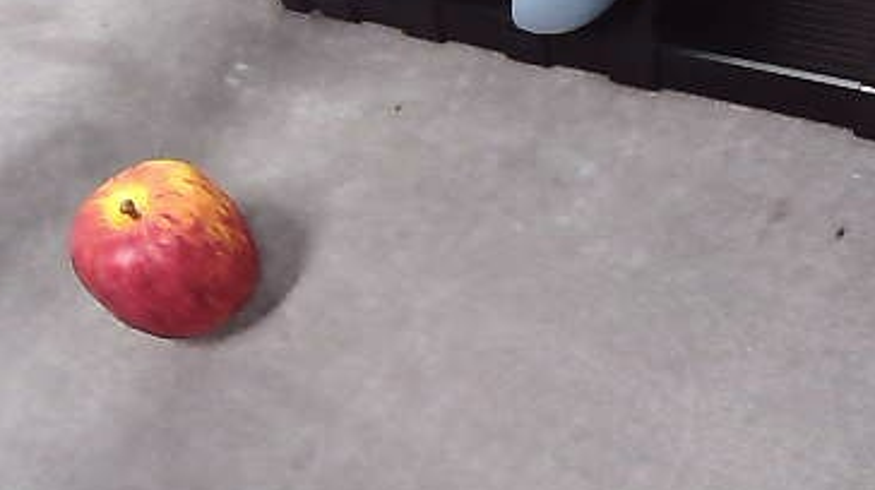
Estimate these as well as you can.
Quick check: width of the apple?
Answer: Approximately 7.7 cm.
